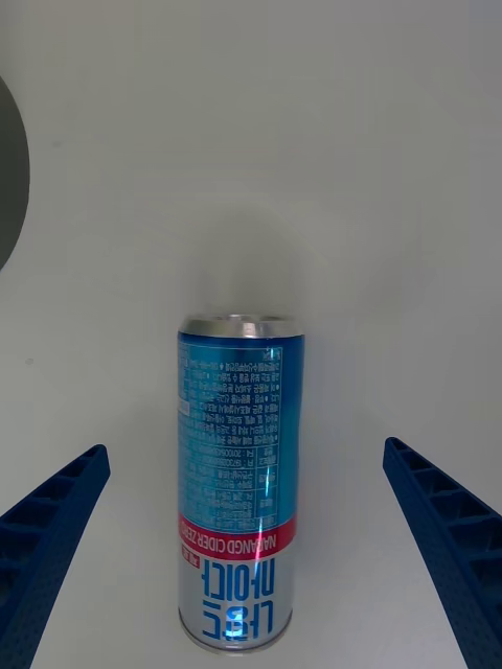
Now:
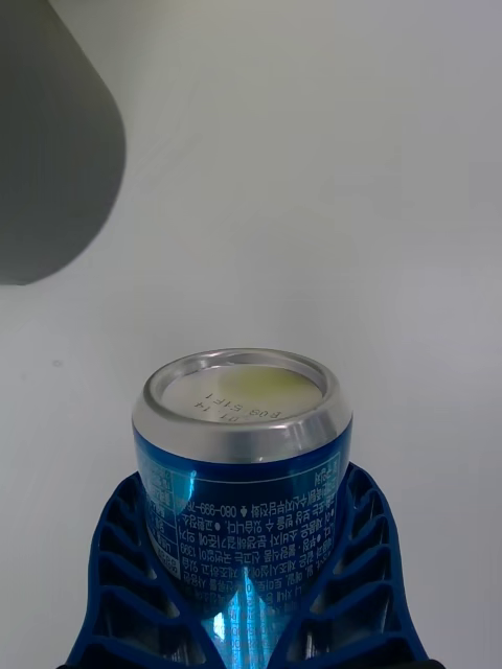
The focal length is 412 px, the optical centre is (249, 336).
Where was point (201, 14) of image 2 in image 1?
out of view
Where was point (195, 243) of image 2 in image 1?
[130, 206]
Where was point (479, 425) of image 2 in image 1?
[472, 314]
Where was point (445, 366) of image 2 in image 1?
[418, 259]
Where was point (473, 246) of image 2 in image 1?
[418, 113]
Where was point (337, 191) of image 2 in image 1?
[256, 101]
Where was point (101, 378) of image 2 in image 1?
[84, 369]
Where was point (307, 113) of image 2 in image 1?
[203, 23]
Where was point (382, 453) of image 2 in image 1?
[374, 370]
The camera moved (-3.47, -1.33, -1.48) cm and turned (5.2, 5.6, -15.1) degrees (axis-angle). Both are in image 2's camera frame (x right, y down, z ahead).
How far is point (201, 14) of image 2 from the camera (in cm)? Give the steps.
Match in image 1: out of view, so can't triangulate
Estimated depth ≈ 23.3 cm
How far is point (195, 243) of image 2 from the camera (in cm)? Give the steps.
Match in image 1: (130, 206)
Lens distortion: small
Corrected for the turn = (130, 206) rotated by (-5.2, -5.6, 15.1) degrees = (123, 211)
Parallax in x = 123 - 195 = -72 px
Pixels from centre = 123 - 249 = -126 px
Depth = (focal length × move right - pixels from centre × move ahead) / parallax = (412 × (-3.47) - (-126) × (-1.48)) / (-72) = (-1429.64 - 186.48) / (-72) = -1616.12 / (-72) = 22.4 cm
